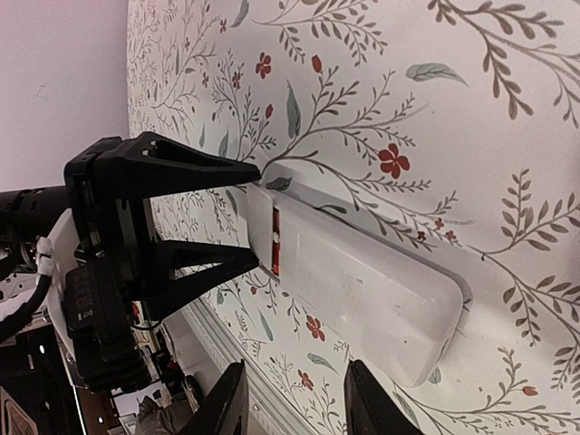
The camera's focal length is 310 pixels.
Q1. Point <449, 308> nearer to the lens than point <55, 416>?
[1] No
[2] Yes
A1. 2

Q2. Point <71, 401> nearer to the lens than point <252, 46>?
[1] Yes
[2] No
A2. 2

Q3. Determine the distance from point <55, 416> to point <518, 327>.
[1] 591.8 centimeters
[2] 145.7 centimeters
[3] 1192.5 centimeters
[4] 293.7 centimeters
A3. 1

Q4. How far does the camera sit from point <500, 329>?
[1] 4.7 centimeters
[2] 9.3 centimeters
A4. 2

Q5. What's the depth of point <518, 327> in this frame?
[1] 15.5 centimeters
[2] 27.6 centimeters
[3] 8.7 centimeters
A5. 3

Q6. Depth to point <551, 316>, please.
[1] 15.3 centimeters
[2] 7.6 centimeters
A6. 2

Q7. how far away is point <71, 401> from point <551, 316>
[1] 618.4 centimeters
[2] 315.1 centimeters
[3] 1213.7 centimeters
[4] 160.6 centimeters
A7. 1

